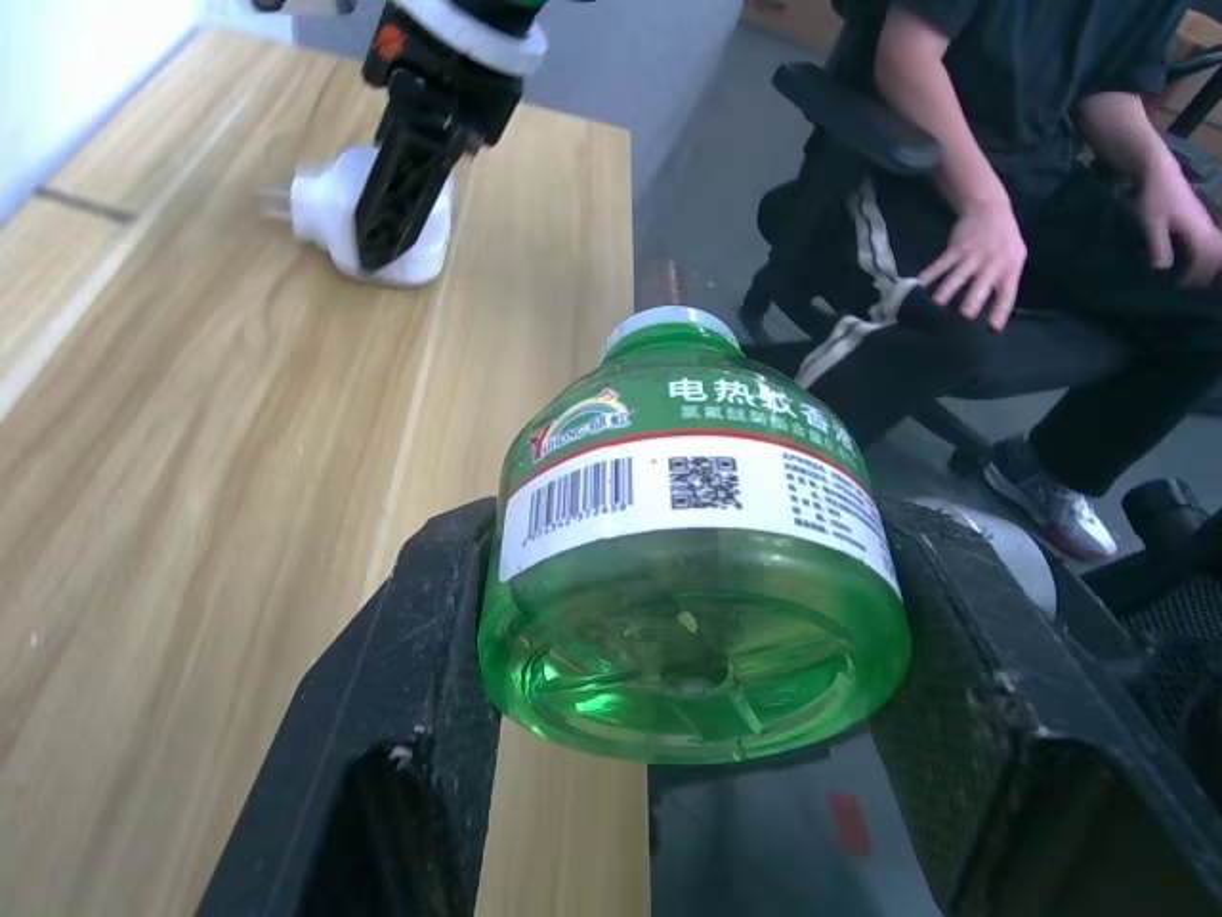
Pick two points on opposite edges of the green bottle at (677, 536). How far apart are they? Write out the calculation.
Physical span: about 3.8 cm
Endpoints: (497, 511), (894, 567)
Span in pixels = sqrt((894 - 497)^2 + (567 - 511)^2) = 401 px
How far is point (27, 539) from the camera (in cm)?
23.7
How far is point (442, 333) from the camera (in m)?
0.346
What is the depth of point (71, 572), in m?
0.235
